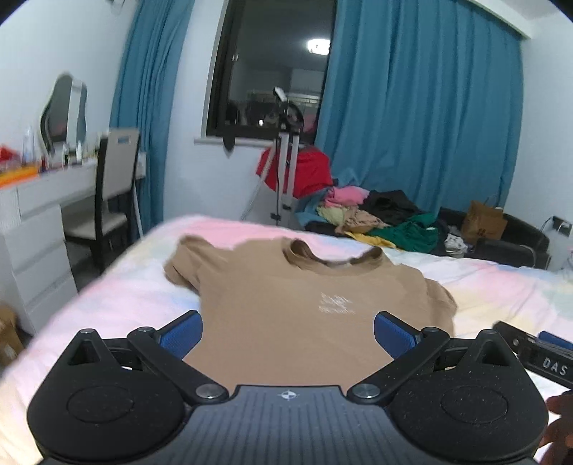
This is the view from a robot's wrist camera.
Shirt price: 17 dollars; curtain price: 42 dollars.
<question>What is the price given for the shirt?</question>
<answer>17 dollars</answer>
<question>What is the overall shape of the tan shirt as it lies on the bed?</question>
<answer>A T shape, with sleeves spread out</answer>
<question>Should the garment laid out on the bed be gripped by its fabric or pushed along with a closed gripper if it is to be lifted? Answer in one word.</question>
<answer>Gripped</answer>
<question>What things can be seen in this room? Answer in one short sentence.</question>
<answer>A tan shirt on a pastel bed, a pile of clothes, teal curtains, a window, a chair and a white drawer unit are in view.</answer>
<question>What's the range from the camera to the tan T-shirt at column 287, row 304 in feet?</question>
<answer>1.5 feet, roughly.</answer>
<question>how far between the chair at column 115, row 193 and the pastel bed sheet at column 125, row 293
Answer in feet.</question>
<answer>They're about 3.6 feet apart.</answer>
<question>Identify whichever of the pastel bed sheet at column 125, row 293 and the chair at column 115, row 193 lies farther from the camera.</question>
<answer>The chair lies farther out.</answer>
